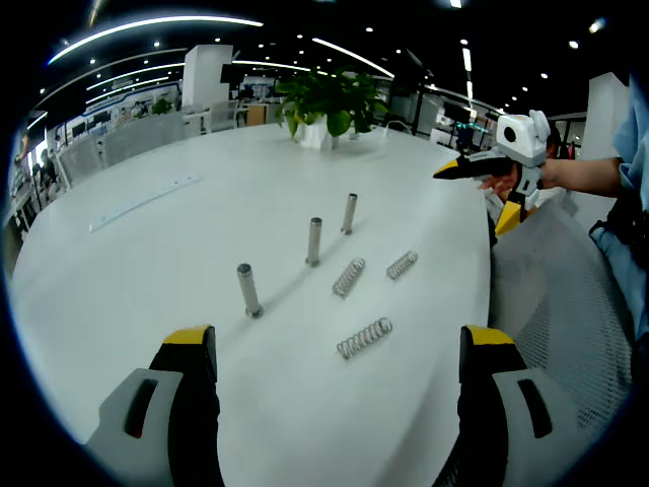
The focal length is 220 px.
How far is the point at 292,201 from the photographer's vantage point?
363mm

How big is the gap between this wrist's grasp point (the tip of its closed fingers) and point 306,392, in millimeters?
64

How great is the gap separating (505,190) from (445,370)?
11.63 inches

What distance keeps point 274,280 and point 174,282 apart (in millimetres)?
118

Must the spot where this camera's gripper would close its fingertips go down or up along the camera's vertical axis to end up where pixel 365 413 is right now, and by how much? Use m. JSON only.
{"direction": "down", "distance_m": 0.073}

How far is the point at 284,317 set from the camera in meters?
0.185

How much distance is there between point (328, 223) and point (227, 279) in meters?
0.167

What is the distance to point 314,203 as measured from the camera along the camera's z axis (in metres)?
0.365

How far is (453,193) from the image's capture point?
537 millimetres

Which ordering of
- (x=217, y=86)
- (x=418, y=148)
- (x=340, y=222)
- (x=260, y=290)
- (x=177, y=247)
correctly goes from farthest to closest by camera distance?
(x=217, y=86), (x=418, y=148), (x=340, y=222), (x=177, y=247), (x=260, y=290)

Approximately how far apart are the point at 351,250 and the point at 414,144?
114.4cm

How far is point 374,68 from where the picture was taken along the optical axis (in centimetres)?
438.1

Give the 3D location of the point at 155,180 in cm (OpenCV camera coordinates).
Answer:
(-45.0, -14.6, 39.3)

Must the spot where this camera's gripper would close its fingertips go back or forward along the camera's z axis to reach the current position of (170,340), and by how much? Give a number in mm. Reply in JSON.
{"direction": "back", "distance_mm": 43}

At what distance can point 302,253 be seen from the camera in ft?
0.850

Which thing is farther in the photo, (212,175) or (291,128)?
(291,128)

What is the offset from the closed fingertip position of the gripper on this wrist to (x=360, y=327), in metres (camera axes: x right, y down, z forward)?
(0.022, 0.025, 0.071)

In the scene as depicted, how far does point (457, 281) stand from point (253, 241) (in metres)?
0.275

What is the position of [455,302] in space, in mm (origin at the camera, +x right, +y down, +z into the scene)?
(146, 78, 218)

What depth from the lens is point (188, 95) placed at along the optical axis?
3.086 metres

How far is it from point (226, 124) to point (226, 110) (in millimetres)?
213

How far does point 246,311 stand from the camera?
0.576ft

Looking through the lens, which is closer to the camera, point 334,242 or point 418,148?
point 334,242

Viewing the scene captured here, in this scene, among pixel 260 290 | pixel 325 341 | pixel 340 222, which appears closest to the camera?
pixel 325 341

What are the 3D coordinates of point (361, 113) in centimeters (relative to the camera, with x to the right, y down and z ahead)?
(9.3, -40.7, 61.6)

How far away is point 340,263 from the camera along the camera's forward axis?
253mm

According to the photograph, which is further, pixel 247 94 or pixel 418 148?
pixel 247 94
